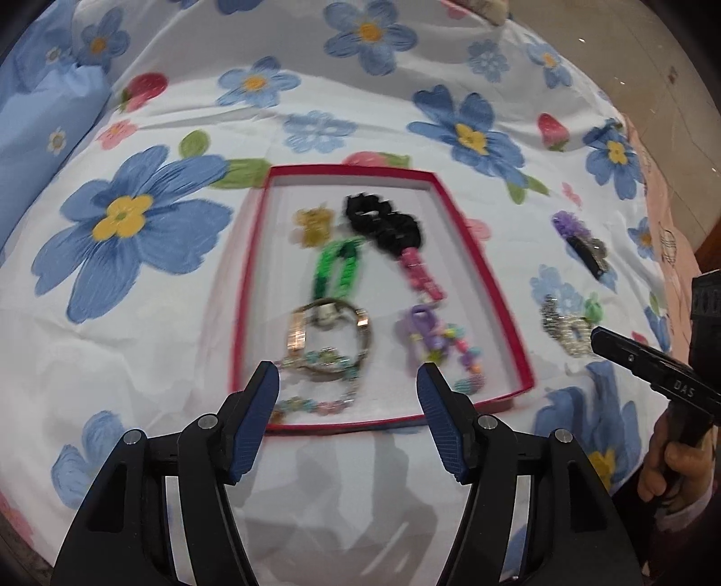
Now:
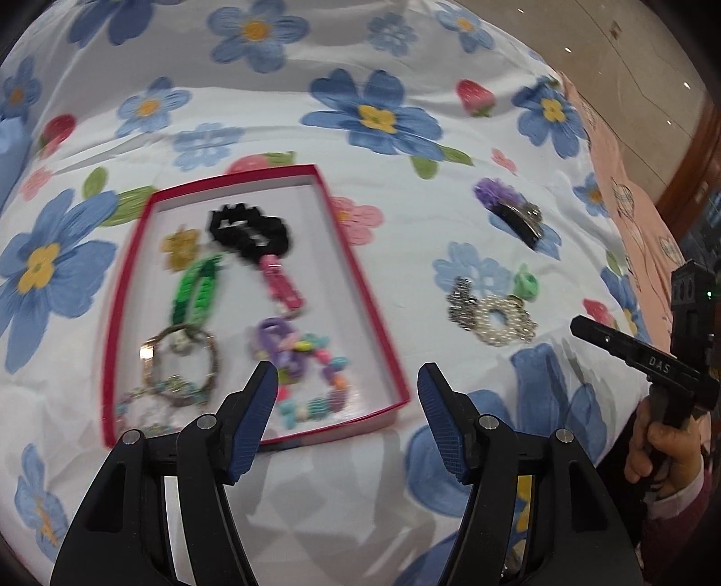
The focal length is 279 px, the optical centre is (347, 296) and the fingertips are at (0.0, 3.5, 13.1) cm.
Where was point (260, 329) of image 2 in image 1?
[411, 314]
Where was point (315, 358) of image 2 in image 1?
[455, 346]
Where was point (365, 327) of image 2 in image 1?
[491, 323]
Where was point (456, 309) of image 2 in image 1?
[547, 321]
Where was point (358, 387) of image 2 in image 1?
[488, 374]
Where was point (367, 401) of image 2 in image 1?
[495, 386]
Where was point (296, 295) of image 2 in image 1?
[437, 288]
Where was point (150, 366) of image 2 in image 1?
[296, 336]
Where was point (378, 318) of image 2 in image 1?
[510, 317]
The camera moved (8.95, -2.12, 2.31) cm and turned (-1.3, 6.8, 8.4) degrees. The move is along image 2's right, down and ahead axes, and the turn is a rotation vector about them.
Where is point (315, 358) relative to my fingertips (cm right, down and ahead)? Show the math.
Same point in image 1: (455, 346)
Lens distortion: too large to triangulate
Depth by eye ≈ 19.9 cm
Right of the camera = (x - centre x) · depth / focal length = (315 - 347) · 19.9 / 279 = -2.3 cm
Down from the camera = (y - centre y) · depth / focal length = (358 - 296) · 19.9 / 279 = 4.4 cm
From the fingertips = (right, down, depth) - fingertips = (-2.3, 4.4, 19.9) - (0.0, 3.5, 13.1) = (-2.3, 0.9, 6.8) cm
If I closed now, would that point be between the fingertips? no
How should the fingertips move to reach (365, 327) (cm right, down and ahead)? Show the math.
Same point in image 1: (491, 323)
Lens distortion: too large to triangulate
Depth by eye ≈ 21.9 cm
Right of the camera = (x - centre x) · depth / focal length = (365 - 347) · 21.9 / 279 = 1.4 cm
Down from the camera = (y - centre y) · depth / focal length = (327 - 296) · 21.9 / 279 = 2.4 cm
From the fingertips = (right, down, depth) - fingertips = (1.4, 2.4, 21.9) - (0.0, 3.5, 13.1) = (1.4, -1.1, 8.8) cm
If I closed now, would that point be between the fingertips? no
